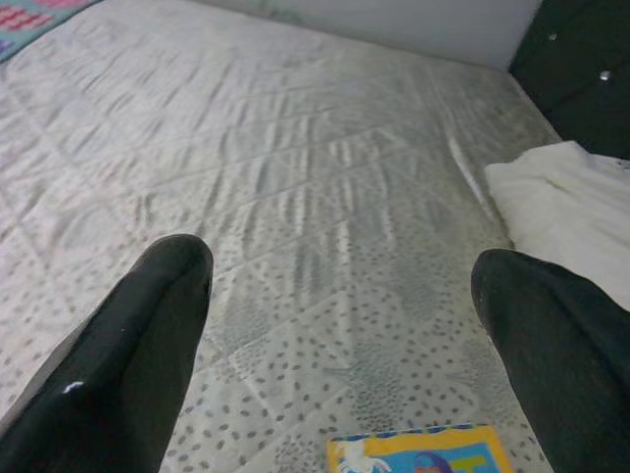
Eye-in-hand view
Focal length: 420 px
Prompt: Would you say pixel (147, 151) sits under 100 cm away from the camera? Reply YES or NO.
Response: YES

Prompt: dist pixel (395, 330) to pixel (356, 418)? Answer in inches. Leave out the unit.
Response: 5.0

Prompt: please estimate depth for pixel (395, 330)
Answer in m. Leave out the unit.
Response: 0.511

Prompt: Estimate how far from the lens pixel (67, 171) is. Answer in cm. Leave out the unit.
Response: 60.0

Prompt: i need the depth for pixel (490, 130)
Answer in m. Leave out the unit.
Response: 0.977

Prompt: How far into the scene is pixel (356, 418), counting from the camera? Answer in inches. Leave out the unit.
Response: 16.6

